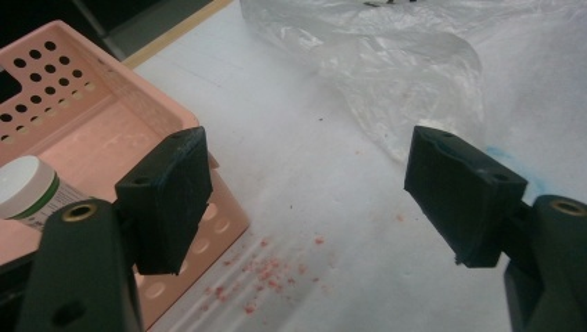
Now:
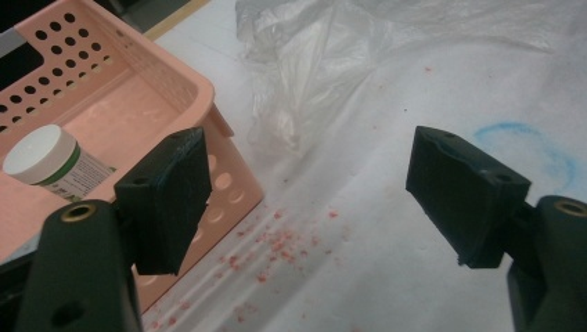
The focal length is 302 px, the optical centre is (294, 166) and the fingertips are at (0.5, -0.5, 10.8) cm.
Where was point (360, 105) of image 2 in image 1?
[343, 131]
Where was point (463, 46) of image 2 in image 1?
[437, 76]
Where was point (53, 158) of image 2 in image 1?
[30, 191]
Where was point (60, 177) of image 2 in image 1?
[36, 210]
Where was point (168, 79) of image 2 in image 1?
[151, 105]
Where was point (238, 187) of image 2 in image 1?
[224, 216]
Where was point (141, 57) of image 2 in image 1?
[123, 84]
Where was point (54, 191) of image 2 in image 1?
[30, 224]
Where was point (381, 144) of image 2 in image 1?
[364, 169]
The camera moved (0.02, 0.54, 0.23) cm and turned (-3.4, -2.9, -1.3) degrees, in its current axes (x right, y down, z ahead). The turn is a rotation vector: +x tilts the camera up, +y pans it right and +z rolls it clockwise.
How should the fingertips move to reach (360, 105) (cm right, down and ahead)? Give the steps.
Match in image 1: (343, 131)
Lens distortion: small
With the camera's turn undone = (343, 131) rotated by (3.4, 2.9, 1.3) degrees = (360, 114)
Parallax in y = 114 - 105 = 9 px, too small to triangulate
Depth by eye ≈ 20.6 cm
Right of the camera = (x - centre x) · depth / focal length = (360 - 294) · 20.6 / 302 = 4.5 cm
Down from the camera = (y - centre y) · depth / focal length = (105 - 166) · 20.6 / 302 = -4.2 cm
Offset = (right, down, depth) - fingertips = (4.5, -4.2, 20.6) - (0.5, -0.5, 10.8) = (4.0, -3.7, 9.8) cm
Would the fingertips close on that exact spot? no
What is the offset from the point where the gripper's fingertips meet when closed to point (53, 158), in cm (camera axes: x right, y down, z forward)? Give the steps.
Match in image 1: (30, 191)
Lens distortion: small
With the camera's turn undone = (30, 191) rotated by (3.4, 2.9, 1.3) degrees = (56, 167)
Parallax in y = 167 - 158 = 9 px, too small to triangulate
Depth by eye ≈ 18.5 cm
Right of the camera = (x - centre x) · depth / focal length = (53 - 294) · 18.5 / 302 = -14.8 cm
Down from the camera = (y - centre y) · depth / focal length = (158 - 166) · 18.5 / 302 = -0.5 cm
Offset = (right, down, depth) - fingertips = (-14.8, -0.5, 18.5) - (0.5, -0.5, 10.8) = (-15.3, 0.0, 7.7) cm
Would the fingertips close on that exact spot? no
